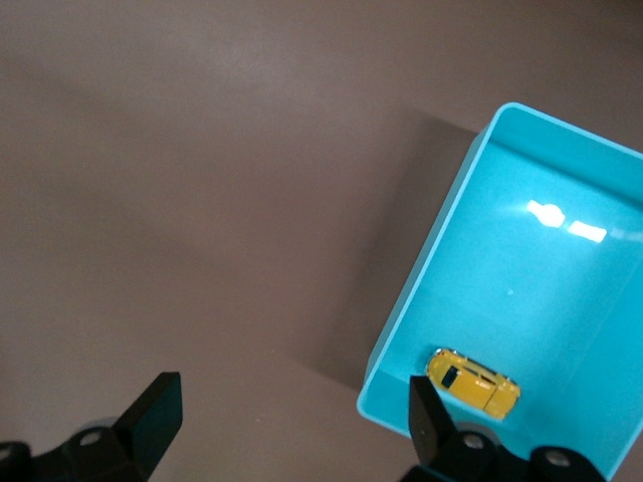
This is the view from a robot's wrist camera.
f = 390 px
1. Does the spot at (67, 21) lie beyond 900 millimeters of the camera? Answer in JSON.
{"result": false}
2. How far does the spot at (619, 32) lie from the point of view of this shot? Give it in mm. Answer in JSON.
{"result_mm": 396}
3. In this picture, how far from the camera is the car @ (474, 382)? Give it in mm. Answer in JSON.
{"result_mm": 429}
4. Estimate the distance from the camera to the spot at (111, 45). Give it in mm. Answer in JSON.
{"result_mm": 461}
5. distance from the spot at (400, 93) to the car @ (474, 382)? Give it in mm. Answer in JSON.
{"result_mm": 330}
